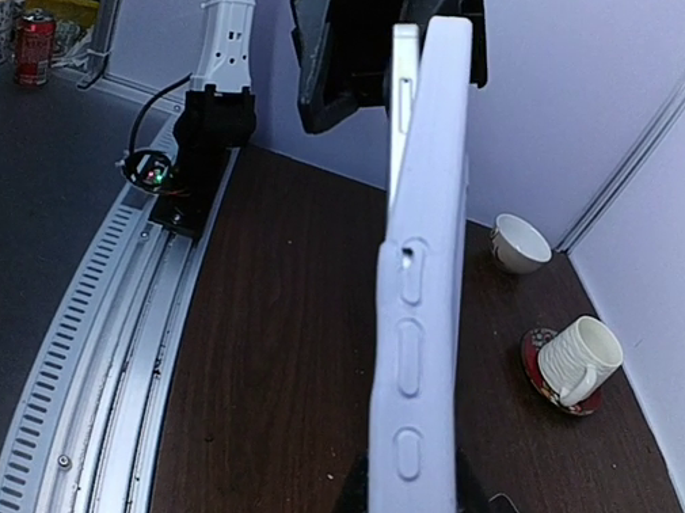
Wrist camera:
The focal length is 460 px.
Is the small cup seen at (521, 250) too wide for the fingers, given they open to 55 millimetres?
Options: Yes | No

Yes

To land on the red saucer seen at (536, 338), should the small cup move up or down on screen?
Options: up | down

down

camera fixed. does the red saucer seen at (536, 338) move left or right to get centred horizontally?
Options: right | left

left

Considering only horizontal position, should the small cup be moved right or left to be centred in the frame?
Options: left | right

left

